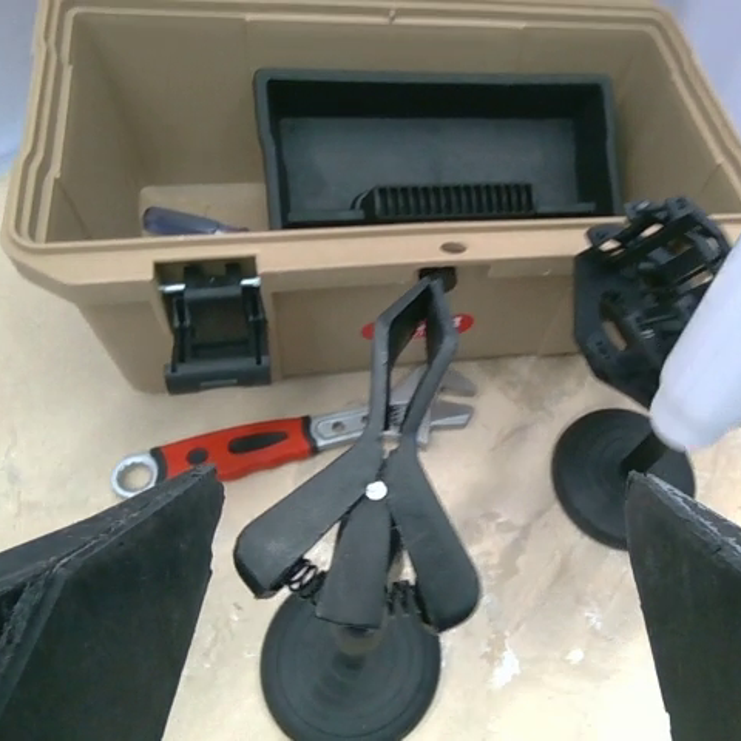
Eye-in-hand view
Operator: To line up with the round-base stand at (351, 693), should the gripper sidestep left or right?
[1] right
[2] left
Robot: [2]
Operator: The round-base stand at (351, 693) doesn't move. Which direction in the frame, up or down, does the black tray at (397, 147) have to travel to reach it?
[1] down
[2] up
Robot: [1]
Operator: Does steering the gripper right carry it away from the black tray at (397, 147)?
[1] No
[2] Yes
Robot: [2]
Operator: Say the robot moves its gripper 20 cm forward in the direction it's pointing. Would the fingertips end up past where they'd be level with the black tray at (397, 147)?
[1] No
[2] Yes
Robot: [1]
